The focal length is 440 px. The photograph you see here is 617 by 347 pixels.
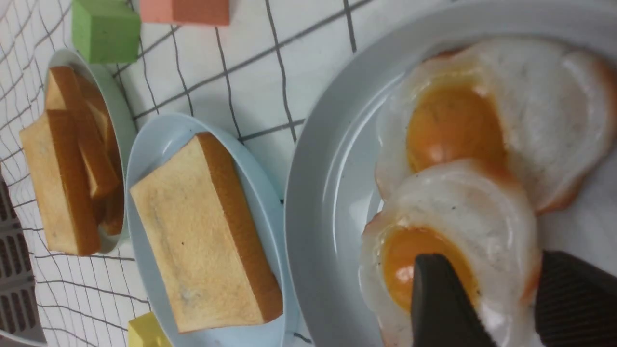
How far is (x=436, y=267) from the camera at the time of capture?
0.317ft

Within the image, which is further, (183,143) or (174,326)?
(174,326)

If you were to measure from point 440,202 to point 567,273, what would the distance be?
0.195 feet

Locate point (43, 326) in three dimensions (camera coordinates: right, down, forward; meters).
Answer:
(-0.453, 0.240, 0.725)

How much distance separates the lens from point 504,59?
142 millimetres

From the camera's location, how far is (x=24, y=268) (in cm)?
93.1

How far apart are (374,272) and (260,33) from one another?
14.0 cm

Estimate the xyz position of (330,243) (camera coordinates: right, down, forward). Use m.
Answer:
(0.006, 0.032, 0.222)

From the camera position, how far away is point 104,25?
0.31 m

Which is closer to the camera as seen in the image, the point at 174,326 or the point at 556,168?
the point at 556,168

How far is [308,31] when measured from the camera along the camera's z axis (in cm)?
21.2

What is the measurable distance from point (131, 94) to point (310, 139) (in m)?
0.22

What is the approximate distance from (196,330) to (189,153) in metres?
0.13

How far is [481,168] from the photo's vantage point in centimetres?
14.7

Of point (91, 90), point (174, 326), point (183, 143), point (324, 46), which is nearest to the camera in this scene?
point (324, 46)

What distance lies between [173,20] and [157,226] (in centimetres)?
15.6

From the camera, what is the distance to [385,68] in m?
0.17

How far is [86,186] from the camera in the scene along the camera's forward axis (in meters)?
0.36

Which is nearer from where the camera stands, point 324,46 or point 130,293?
point 324,46

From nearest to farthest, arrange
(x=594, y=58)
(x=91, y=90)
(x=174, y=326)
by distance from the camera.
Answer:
1. (x=594, y=58)
2. (x=174, y=326)
3. (x=91, y=90)

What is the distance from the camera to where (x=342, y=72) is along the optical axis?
0.571ft

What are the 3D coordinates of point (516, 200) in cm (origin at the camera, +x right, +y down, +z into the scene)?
(6.3, 0.6, 13.9)

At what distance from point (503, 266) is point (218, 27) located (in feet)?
0.67
